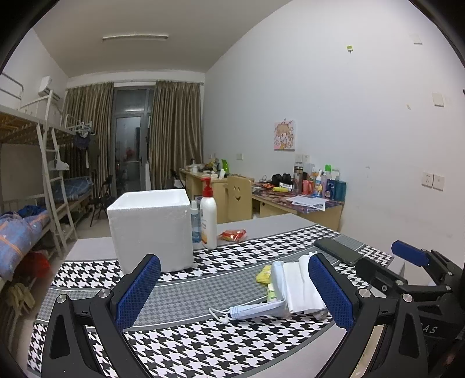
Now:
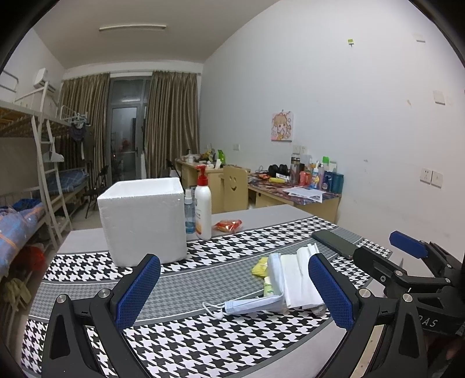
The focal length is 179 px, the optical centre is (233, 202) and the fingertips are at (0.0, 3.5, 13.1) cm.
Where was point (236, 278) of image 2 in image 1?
[240, 286]
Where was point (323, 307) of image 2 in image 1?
[324, 311]
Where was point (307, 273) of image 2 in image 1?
[308, 279]
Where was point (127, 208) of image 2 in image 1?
[135, 219]
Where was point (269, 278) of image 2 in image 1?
[272, 285]
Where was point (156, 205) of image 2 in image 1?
[163, 216]
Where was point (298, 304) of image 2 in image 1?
[300, 309]
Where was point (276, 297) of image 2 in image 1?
[279, 302]
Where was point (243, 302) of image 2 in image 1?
[247, 307]
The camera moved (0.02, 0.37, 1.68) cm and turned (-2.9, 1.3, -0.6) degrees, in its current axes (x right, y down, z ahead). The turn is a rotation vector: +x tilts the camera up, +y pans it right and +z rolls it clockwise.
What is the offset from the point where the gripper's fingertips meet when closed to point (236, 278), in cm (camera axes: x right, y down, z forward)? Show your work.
In image 1: (240, 286)
Lens distortion: small
With the camera's turn undone = (240, 286) rotated by (2.9, -1.3, 0.6) degrees = (235, 275)
Disparity in y = 275 - 278 = -3 px, too small to triangulate
Estimated depth ≈ 32.9 cm
Right of the camera ≈ 0.4 cm
Down from the camera ≈ 15.0 cm
From the fingertips = (right, down, depth) - fingertips = (0.4, 15.0, 32.9) - (0.0, 3.5, 13.1) = (0.4, 11.5, 19.8) cm
If I closed now, would that point be between the fingertips? no
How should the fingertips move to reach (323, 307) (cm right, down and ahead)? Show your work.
In image 1: (324, 311)
Lens distortion: too large to triangulate
Estimated depth ≈ 21.8 cm
Right of the camera ≈ 13.9 cm
Down from the camera ≈ 16.3 cm
From the fingertips = (right, down, depth) - fingertips = (13.9, 16.3, 21.8) - (0.0, 3.5, 13.1) = (13.9, 12.8, 8.7) cm
If I closed now, would that point be between the fingertips? no
